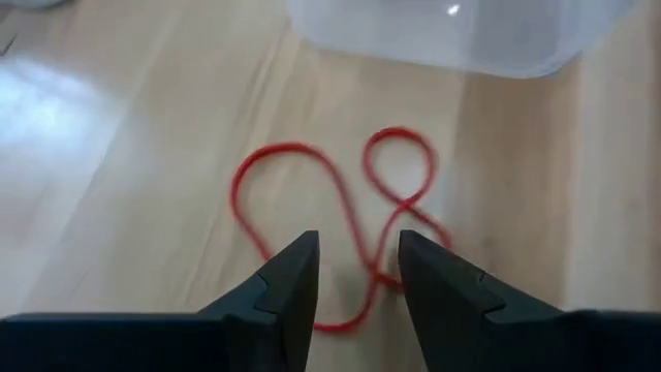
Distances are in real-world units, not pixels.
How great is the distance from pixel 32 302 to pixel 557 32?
230 millimetres

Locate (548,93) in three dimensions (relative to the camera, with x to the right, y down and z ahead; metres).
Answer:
(0.087, -0.038, 0.133)

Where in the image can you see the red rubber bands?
(354, 223)

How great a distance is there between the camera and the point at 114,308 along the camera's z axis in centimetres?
11.5

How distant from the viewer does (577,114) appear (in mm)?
129

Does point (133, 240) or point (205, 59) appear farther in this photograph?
point (205, 59)

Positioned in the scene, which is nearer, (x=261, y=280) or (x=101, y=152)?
(x=261, y=280)

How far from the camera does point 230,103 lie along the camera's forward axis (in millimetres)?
140

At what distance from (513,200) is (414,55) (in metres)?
0.072

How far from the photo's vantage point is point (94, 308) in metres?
0.115

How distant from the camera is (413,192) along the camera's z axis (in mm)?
122

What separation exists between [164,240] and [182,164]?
3.0 centimetres

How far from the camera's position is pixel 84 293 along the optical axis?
0.117m

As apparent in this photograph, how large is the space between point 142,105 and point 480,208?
143 mm

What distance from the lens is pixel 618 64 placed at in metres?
0.135

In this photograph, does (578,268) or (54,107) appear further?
(54,107)

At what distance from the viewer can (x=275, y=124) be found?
0.135 metres

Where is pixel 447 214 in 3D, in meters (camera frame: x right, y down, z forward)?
(0.041, 0.009, 0.119)
